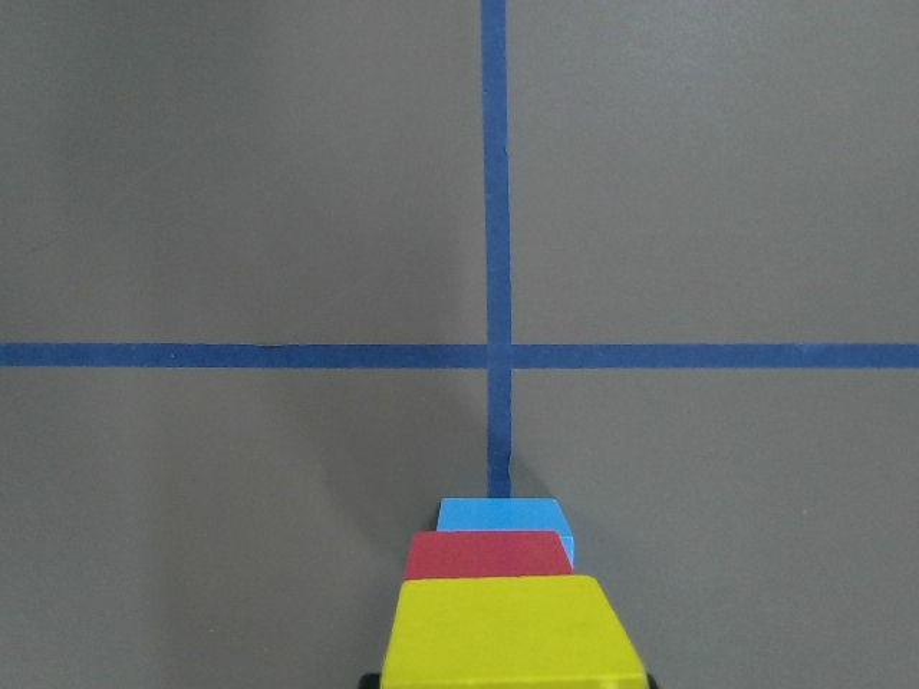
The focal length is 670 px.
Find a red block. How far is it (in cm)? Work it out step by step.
Pixel: (441, 553)
Edges: (407, 555), (564, 552)
Apparent span = √((564 − 407)² + (555 − 552)²) = 157 px
Real span ≈ 4.8 cm
Depth = focal length × real span / apparent span = 670 × 4.8 / 157 = 20.5 cm
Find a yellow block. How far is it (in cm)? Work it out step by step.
Pixel: (509, 632)
Edges: (392, 632), (625, 632)
Apparent span = 625 − 392 = 233 px
Real span ≈ 5.0 cm
Depth = focal length × real span / apparent span = 670 × 5.0 / 233 = 14.4 cm
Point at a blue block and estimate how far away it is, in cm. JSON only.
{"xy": [461, 513], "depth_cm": 26.4}
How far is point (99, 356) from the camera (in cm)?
28.1
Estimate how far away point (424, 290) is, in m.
0.275
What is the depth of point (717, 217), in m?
0.270
